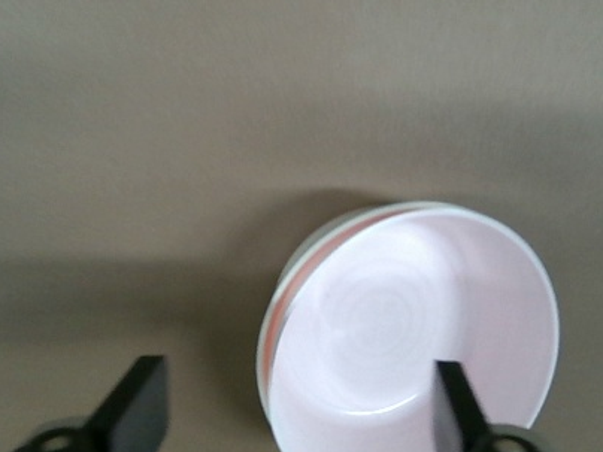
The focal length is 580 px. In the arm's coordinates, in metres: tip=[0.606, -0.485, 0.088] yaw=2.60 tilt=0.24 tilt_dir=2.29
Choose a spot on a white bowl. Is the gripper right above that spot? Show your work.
White bowl: pixel (303, 270)
Where the gripper would land: (279, 343)
Offset right in the image ≈ 0.011 m
Offset up in the image ≈ 0.023 m
Image right, in the arm's axes = (cos(yaw), sin(yaw)) = (cos(2.60), sin(2.60)) = (-0.857, 0.516)
Image up, in the arm's axes = (-sin(yaw), cos(yaw)) = (-0.516, -0.857)
Move = offset right × image right + offset up × image up = 0.011 × (-0.857, 0.516) + 0.023 × (-0.516, -0.857) = (-0.021, -0.014) m
New position = tip + move = (0.606, -0.485) + (-0.021, -0.014) = (0.585, -0.499) m
Length of the move = √((-0.021)² + (-0.014)²) = 0.025 m
Lined up (within 0.02 m)? 0.025 ≥ 0.02, so no
